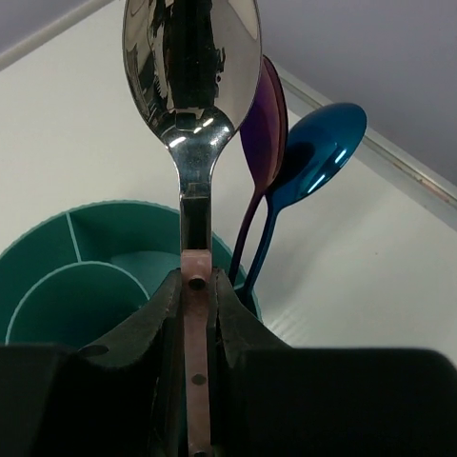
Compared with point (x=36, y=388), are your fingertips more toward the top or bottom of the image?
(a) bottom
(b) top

b

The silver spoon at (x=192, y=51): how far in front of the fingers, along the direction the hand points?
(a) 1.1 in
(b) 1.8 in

a

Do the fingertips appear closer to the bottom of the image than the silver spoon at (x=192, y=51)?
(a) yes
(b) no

a

